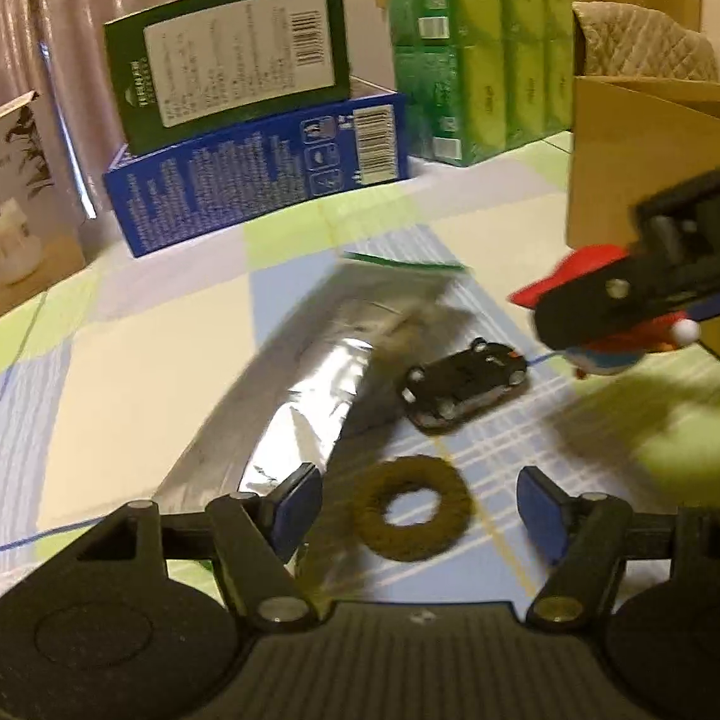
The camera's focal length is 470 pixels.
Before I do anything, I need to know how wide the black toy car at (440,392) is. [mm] roughly 28 mm
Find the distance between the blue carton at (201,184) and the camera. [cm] Approximately 35.9 cm.
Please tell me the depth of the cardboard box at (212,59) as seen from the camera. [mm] Depth: 297 mm.
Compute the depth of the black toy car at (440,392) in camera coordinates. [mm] Estimated at 212 mm.
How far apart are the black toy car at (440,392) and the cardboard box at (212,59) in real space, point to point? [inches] 12.8 in
